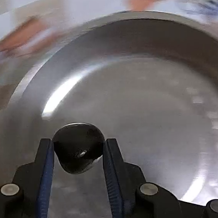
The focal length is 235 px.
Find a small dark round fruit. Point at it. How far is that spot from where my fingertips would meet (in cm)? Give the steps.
Where the fingertips would meet: pixel (77, 150), depth ≈ 12.9 cm
Small dark round fruit: pixel (77, 147), depth ≈ 12.5 cm
Forward = object depth − fingertip depth = 12.5 − 12.9 = -0.4 cm
Right of the fingertips ≈ 0.0 cm
Down from the fingertips ≈ -0.3 cm
Distance = √(forward² + right² + down²) = √((-0.4)² + 0.0² + (-0.3)²) = 0.5 cm
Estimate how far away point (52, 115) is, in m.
0.211
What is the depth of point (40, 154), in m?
0.104
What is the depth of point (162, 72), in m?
0.201
